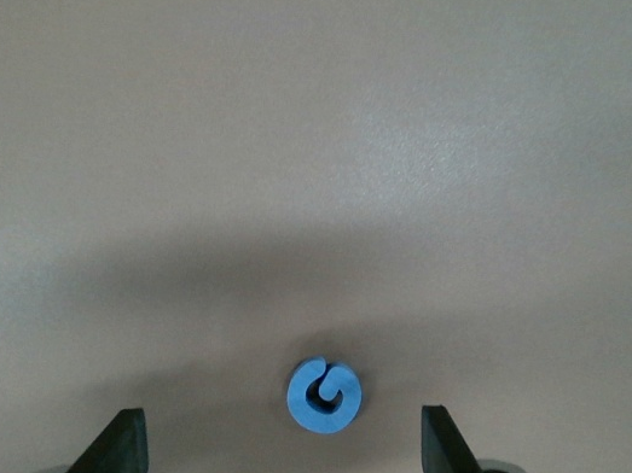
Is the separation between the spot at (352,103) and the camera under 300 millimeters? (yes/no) Yes
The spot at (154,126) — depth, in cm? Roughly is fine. 20 centimeters
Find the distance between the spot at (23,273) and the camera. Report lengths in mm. 203 millimeters
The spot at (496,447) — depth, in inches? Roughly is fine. 8 inches
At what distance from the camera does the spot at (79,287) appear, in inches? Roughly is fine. 8 inches
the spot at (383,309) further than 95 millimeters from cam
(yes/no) Yes
